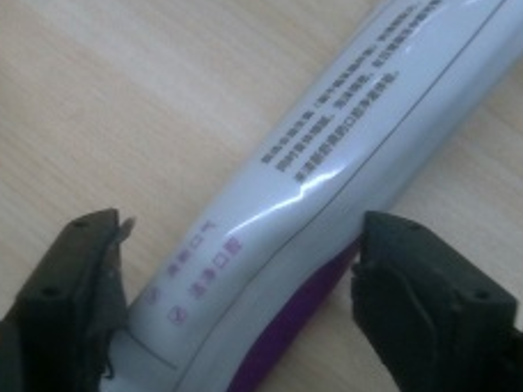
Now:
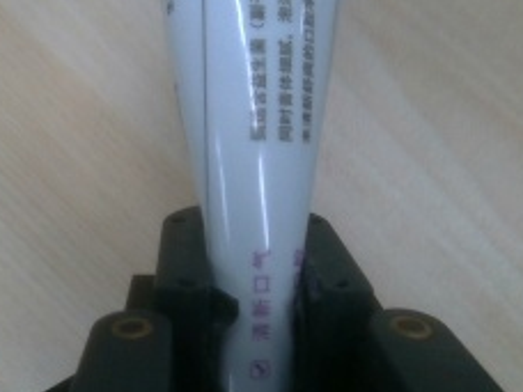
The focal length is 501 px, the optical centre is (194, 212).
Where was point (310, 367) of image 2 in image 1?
on the gripper
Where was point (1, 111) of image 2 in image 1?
[112, 163]
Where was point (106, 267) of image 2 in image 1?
hidden
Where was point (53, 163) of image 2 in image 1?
[175, 212]
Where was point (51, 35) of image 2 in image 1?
[158, 82]
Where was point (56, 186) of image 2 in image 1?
[180, 236]
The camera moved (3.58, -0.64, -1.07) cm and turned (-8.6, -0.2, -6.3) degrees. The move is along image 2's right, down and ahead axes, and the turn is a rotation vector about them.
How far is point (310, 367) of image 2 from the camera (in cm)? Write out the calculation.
Match in image 1: it moves with the camera, so can't triangulate
Estimated depth ≈ 7.8 cm
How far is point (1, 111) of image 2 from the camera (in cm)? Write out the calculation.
Match in image 1: (112, 163)
Lens distortion: small
Corrected for the turn = (112, 163) rotated by (8.6, 0.2, 6.3) degrees = (122, 77)
Parallax in x = 122 - 1 = 121 px
Pixels from centre = 122 - 194 = -72 px
Depth = (focal length · move right - pixels from centre · move ahead) / parallax = (501 · 3.58 - (-72) · (-1.07)) / 121 = (1793.58 - 77.04) / 121 = 1716.54 / 121 = 14.2 cm
